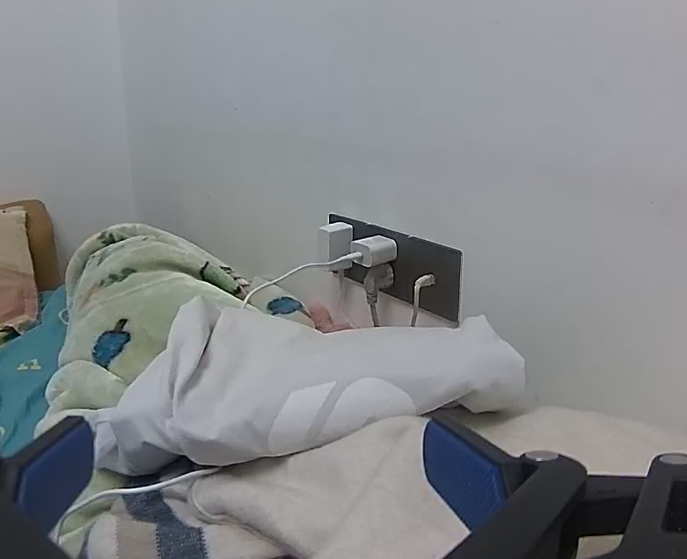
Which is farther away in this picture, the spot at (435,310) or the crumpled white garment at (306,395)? spot at (435,310)
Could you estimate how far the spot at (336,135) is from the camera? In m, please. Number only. 0.841
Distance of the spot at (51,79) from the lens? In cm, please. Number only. 149.4
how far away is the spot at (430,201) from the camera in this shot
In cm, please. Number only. 71.5
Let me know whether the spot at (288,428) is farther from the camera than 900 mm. No
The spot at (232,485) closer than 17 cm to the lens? No
